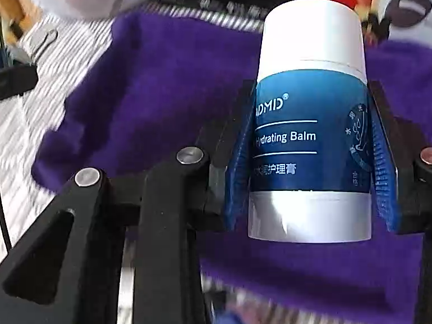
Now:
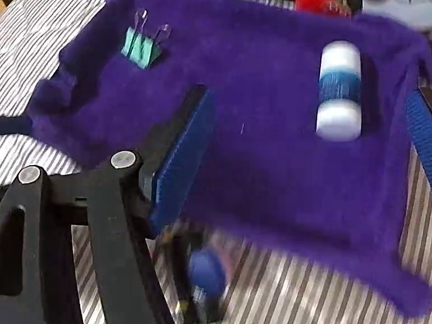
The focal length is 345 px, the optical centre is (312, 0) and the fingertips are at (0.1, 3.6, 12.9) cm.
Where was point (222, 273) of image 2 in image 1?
out of view
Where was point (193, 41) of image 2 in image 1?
[206, 79]
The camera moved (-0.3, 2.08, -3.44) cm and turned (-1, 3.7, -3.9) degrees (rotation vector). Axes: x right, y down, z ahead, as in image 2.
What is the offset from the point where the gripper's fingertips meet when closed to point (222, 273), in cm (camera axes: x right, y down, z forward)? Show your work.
Match in image 1: out of view, so can't triangulate
Depth by eye ≈ 16.6 cm
Right of the camera ≈ -5.8 cm
Down from the camera ≈ 17.7 cm
From the fingertips = (right, down, depth) - fingertips = (-5.8, 17.7, 16.6) - (0.1, 3.6, 12.9) = (-5.9, 14.1, 3.7) cm
Between the fingers? no
